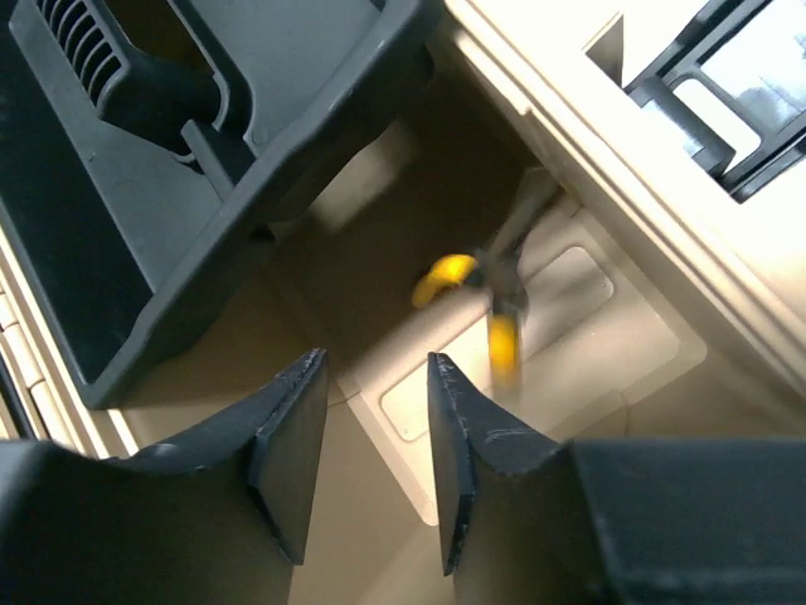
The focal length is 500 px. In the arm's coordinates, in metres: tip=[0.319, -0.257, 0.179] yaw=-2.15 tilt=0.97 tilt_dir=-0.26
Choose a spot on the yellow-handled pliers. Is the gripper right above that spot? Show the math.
Yellow-handled pliers: at (491, 270)
Where the gripper would land: (497, 339)
Error right in the picture ~ -0.005 m
Error up in the picture ~ 0.041 m
Picture right, in the arm's axes = (cos(yaw), sin(yaw)) = (cos(-2.15), sin(-2.15)) = (-0.547, -0.837)
Picture up, in the arm's axes = (-sin(yaw), cos(yaw)) = (0.837, -0.547)
Move = error right * picture right + error up * picture up = -0.005 * (-0.547, -0.837) + 0.041 * (0.837, -0.547) = (0.037, -0.018) m
Goal = tip + move = (0.319, -0.257) + (0.037, -0.018) = (0.356, -0.275) m
Length of the move = sqrt(0.037**2 + (-0.018)**2) = 0.041 m
Lined up (within 0.02 m)? 0.041 >= 0.02, so no
